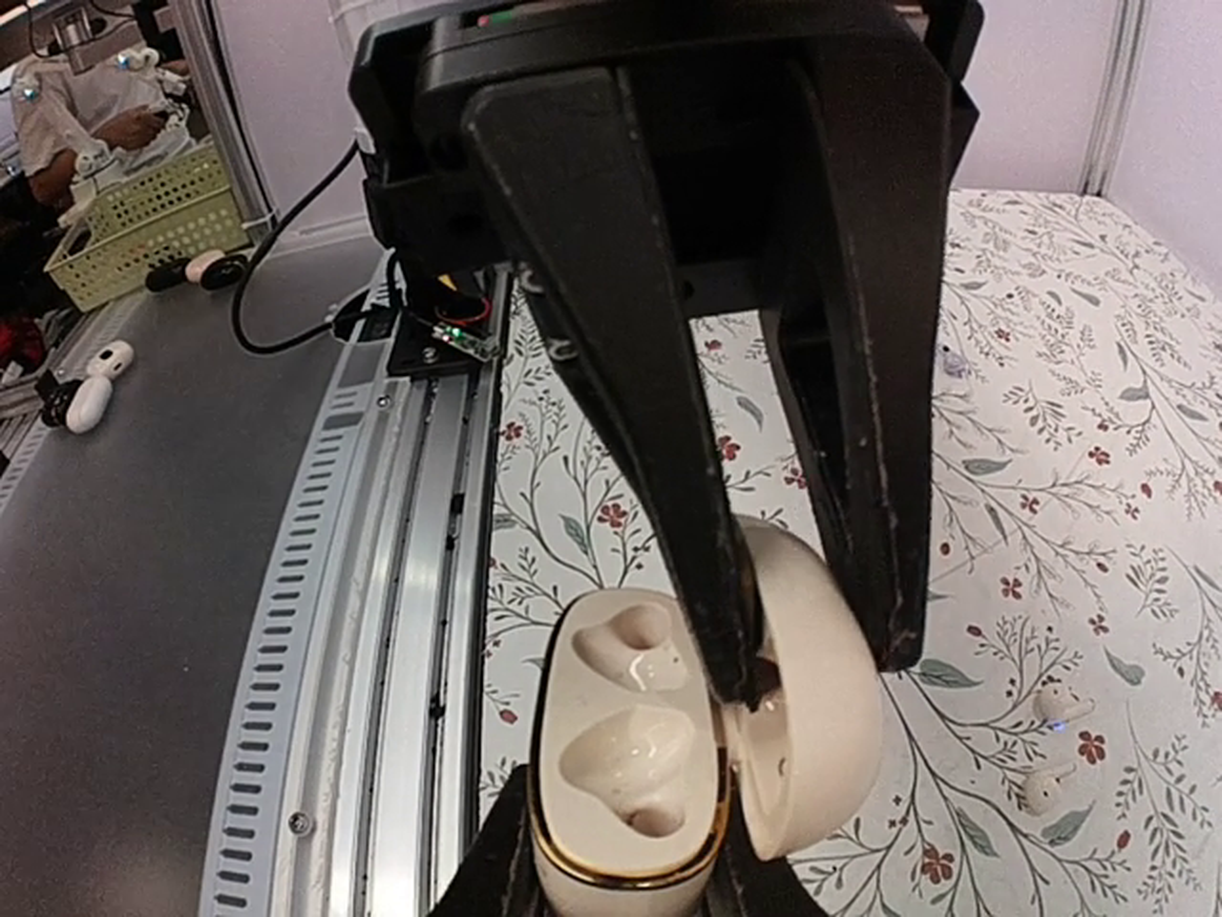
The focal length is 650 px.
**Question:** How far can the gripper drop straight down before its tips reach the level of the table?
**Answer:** Approx. 16.8 cm.

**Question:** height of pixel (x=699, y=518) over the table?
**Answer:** Approx. 21.5 cm.

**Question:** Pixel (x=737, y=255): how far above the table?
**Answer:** Approx. 21.1 cm.

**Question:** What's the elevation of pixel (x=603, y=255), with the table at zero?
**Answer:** Approx. 23.7 cm.

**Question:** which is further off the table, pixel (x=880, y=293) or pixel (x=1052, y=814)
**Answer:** Pixel (x=880, y=293).

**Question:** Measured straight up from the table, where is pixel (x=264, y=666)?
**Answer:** Approx. 0.0 cm.

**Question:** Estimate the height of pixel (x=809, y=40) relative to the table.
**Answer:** Approx. 25.6 cm.

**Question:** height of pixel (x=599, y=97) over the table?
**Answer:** Approx. 25.1 cm.

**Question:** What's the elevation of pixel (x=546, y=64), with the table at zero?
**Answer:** Approx. 25.5 cm.

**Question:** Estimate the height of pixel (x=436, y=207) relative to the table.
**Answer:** Approx. 22.5 cm.

